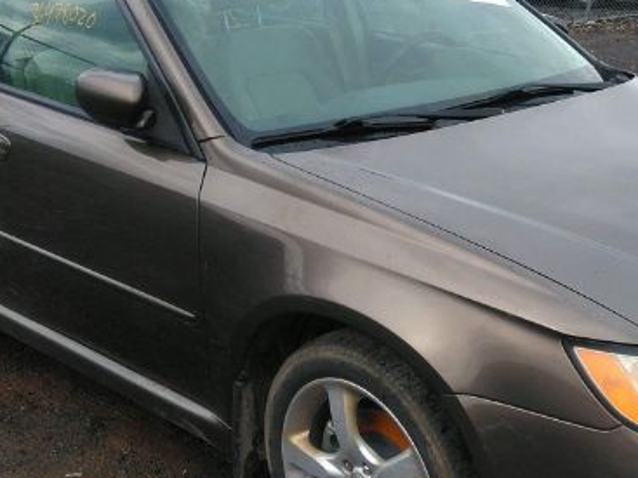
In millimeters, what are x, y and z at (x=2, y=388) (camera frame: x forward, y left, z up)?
(4033, 1120, -533)

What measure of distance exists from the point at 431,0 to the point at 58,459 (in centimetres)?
191

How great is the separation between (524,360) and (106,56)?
1.65m

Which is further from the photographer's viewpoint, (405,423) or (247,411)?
(247,411)

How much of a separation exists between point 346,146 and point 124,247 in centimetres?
71

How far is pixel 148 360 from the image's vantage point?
318 cm

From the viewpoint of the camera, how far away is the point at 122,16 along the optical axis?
3.20 meters

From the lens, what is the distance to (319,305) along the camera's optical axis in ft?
8.40

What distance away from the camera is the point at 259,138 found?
2917 millimetres

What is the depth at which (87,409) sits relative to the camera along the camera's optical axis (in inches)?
152

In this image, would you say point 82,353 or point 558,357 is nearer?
point 558,357

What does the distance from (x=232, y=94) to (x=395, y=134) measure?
1.51ft

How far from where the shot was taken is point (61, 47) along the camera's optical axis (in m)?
3.43

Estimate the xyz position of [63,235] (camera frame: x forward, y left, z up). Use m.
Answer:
(3.34, 0.75, 0.01)

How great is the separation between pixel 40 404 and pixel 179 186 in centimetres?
135

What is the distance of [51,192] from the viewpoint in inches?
132

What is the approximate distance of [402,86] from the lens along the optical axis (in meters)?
3.27

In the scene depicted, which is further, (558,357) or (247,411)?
(247,411)

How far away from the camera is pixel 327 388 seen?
264 centimetres

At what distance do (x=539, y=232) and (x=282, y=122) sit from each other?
880 millimetres

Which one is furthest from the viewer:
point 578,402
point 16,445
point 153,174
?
point 16,445

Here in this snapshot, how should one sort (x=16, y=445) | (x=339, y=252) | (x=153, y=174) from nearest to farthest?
1. (x=339, y=252)
2. (x=153, y=174)
3. (x=16, y=445)

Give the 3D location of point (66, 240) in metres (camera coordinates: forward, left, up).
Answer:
(3.33, 0.74, -0.01)
